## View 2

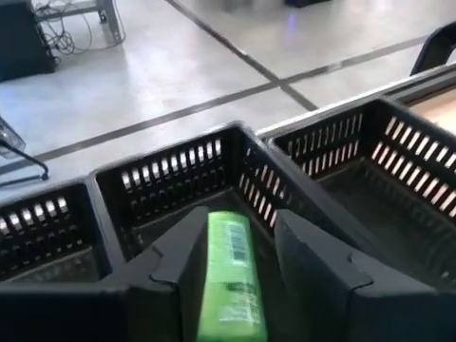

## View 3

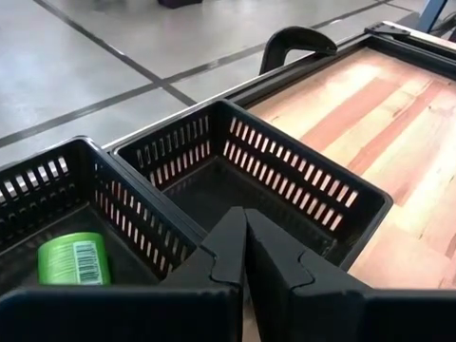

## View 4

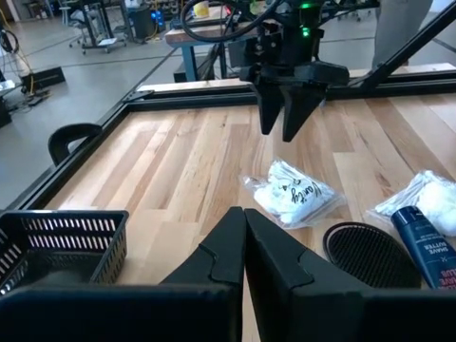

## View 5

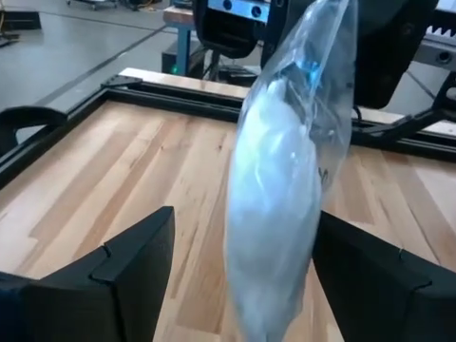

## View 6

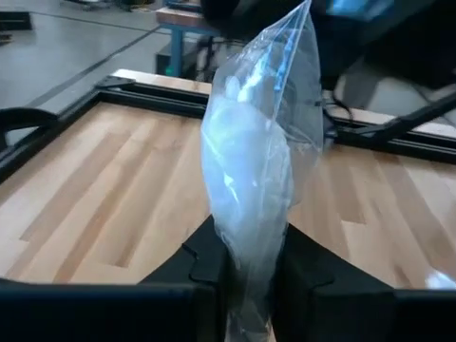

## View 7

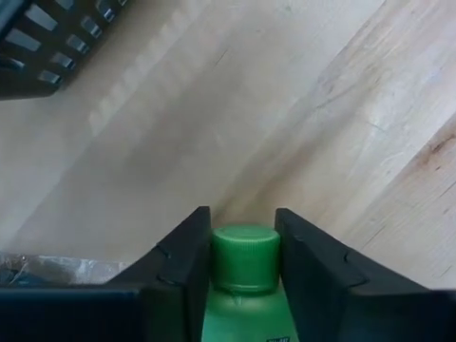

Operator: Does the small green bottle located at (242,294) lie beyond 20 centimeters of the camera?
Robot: no
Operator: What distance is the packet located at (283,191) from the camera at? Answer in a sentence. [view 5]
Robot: That's 7.8 centimeters.
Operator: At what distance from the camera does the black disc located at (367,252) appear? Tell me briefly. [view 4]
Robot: 30.5 centimeters.
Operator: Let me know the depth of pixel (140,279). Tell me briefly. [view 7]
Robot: Maybe 5.9 centimeters.
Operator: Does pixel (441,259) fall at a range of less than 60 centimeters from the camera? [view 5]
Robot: yes
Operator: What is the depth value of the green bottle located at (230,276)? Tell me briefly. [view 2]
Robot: About 17.0 centimeters from the camera.
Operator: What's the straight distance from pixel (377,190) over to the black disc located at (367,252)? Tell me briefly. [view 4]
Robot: ~11.0 centimeters
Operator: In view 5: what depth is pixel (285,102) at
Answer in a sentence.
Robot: The depth is 8.0 centimeters.
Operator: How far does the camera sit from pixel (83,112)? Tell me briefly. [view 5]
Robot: 49.9 centimeters, roughly.
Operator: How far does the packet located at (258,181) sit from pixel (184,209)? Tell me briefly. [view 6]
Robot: Close to 29.6 centimeters.
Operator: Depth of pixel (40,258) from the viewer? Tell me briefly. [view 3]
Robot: Depth: 17.8 centimeters.
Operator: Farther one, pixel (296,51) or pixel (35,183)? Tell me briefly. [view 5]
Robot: Probably pixel (35,183).
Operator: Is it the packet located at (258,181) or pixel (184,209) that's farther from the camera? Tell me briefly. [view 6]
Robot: Probably pixel (184,209).
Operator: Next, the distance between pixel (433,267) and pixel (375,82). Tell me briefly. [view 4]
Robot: approx 43.4 centimeters
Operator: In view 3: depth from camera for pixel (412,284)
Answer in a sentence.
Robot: It's about 22.1 centimeters away.
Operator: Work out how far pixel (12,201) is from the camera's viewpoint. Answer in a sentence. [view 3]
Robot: Its depth is about 19.1 centimeters.
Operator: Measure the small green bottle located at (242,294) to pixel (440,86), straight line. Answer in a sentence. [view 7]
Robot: I'd say 9.6 centimeters.
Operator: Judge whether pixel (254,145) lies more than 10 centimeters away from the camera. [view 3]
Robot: yes
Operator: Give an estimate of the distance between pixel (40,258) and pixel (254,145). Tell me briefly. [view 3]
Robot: Looks like 17.2 centimeters.
